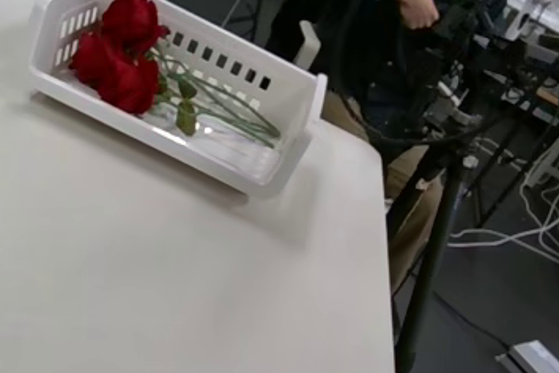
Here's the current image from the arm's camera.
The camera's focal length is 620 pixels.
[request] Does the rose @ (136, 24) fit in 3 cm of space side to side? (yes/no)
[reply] No.
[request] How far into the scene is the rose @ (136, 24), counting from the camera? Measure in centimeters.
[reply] 84.0 cm.
